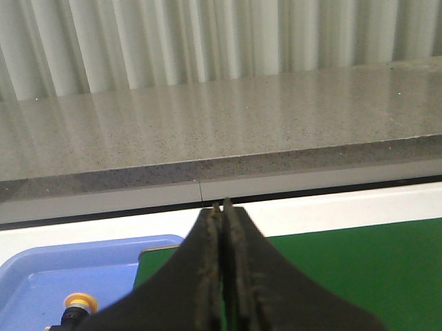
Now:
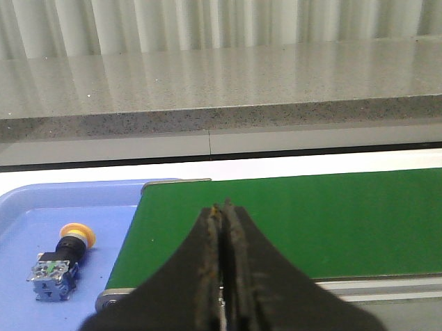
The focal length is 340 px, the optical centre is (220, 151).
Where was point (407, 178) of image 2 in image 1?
[381, 234]
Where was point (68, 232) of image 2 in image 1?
[72, 302]
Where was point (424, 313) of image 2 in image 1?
out of view
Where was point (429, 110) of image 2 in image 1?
[402, 151]
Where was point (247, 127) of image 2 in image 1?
[235, 175]
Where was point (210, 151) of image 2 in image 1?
[201, 198]
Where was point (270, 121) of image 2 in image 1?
[256, 169]
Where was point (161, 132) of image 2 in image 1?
[153, 184]
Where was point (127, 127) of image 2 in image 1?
[121, 182]
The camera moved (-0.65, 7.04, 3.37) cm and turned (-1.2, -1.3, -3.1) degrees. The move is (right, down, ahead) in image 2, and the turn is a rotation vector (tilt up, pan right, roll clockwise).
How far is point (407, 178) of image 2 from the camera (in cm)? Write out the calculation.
Match in image 1: (381, 234)
Lens distortion: small
Corrected for the turn = (381, 234) rotated by (1.2, 1.3, 3.1) degrees = (385, 236)
Disparity in y = 236 - 178 = 58 px
Pixels from centre = 236 - 151 = 85 px
Depth = (focal length × move down - pixels from centre × move ahead) / disparity = (340 × 7.04 - 85 × 3.37) / 58 = (2393.6 - 286.45) / 58 = 2107.15 / 58 = 36.3 cm
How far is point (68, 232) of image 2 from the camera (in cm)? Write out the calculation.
Match in image 1: (72, 302)
Lens distortion: small
Corrected for the turn = (72, 302) rotated by (1.2, 1.3, 3.1) degrees = (75, 284)
Disparity in y = 284 - 232 = 52 px
Pixels from centre = 284 - 151 = 133 px
Depth = (focal length × move down - pixels from centre × move ahead) / disparity = (340 × 7.04 - 133 × 3.37) / 52 = (2393.6 - 448.21) / 52 = 1945.39 / 52 = 37.4 cm
